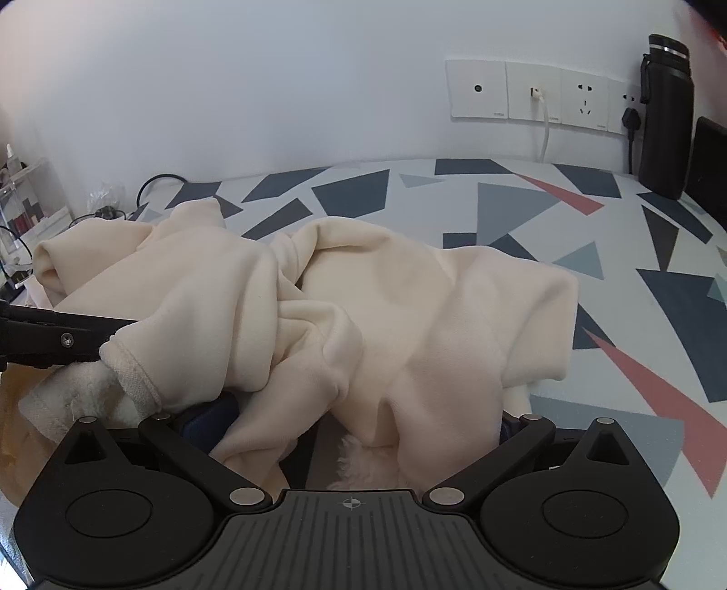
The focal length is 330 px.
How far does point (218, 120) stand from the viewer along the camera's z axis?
47.1 cm

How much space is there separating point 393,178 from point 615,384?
0.349 meters

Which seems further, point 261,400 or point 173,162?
point 173,162

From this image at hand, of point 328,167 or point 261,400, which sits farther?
point 328,167

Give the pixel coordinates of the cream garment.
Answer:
(409,309)

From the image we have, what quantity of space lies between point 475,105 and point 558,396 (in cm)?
41.5

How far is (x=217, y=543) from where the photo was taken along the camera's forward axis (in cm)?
4.3

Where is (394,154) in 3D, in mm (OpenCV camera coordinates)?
(70, -241, 464)

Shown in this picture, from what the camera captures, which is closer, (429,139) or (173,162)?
(429,139)

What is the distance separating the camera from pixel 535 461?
2.78 inches

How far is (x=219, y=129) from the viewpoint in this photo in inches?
18.93

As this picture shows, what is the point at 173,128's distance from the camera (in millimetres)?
488

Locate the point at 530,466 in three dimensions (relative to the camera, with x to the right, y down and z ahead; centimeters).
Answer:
(4.4, 3.6, 6.8)

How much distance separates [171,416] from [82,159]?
2.717 ft

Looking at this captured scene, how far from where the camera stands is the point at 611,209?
285mm

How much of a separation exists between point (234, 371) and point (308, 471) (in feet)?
0.262

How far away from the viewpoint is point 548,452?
0.073 m

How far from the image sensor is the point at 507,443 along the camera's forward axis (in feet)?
0.241
